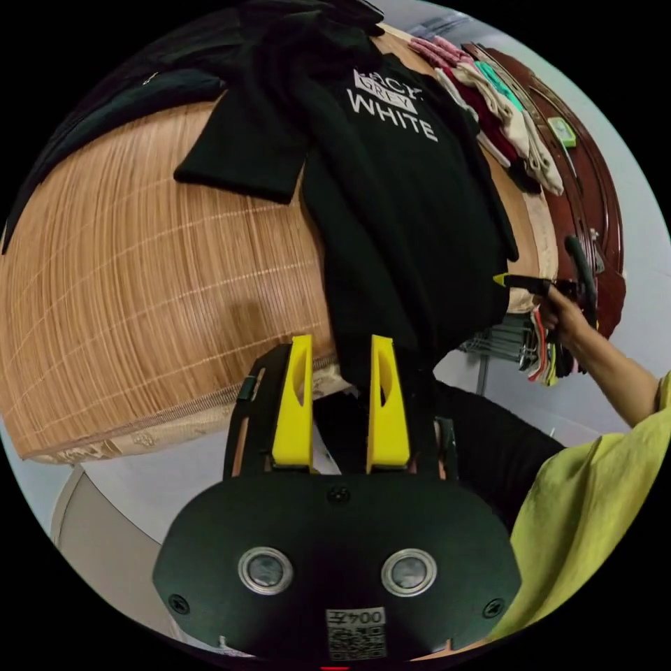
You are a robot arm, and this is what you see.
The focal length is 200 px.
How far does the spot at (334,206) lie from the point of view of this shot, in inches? 9.4 inches
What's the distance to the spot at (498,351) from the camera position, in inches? 44.1 inches
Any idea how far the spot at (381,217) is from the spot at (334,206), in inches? 2.9 inches
